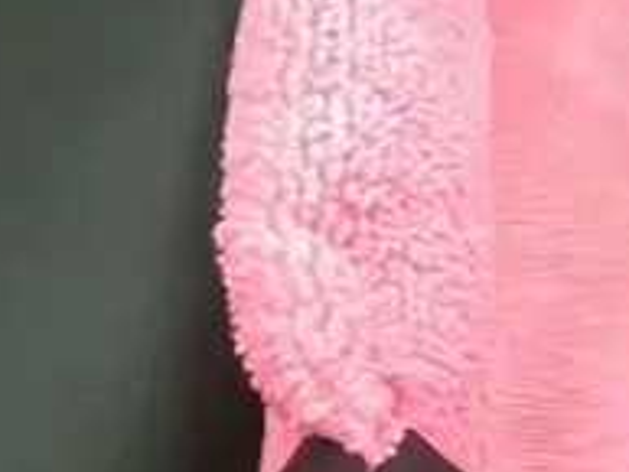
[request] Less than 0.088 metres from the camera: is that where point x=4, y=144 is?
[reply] nope
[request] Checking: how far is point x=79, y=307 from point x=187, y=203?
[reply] about 0.032 metres
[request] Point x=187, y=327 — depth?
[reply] about 0.215 metres
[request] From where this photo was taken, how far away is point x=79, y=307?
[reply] about 0.213 metres
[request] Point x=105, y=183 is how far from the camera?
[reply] about 0.221 metres
